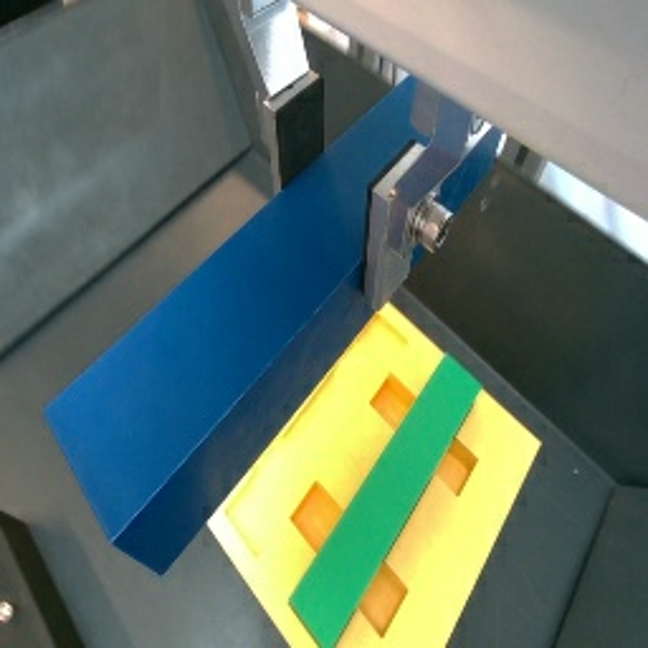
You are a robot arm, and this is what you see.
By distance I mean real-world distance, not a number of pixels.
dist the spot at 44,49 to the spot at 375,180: 0.49 metres
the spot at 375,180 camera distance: 0.13 metres
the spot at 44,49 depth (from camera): 0.44 metres
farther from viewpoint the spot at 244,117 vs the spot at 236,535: The spot at 244,117
